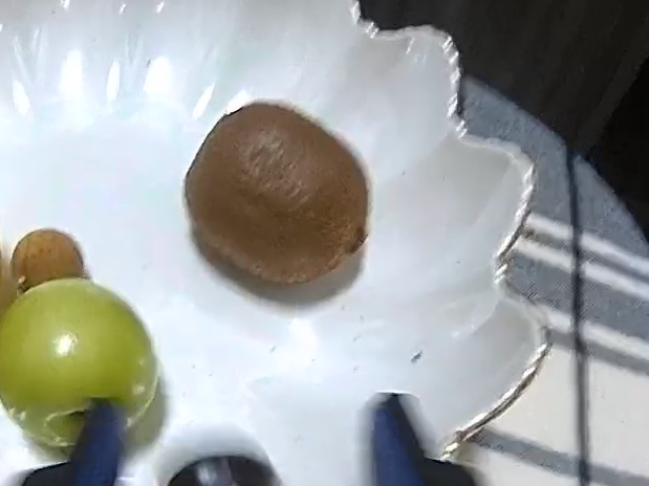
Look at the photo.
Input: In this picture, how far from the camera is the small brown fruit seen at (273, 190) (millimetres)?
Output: Approximately 197mm.
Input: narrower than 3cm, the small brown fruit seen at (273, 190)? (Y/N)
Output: N
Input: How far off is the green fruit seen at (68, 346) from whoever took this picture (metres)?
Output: The depth is 0.162m.
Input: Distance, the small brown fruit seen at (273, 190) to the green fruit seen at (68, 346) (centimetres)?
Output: Somewhere around 7.7cm.
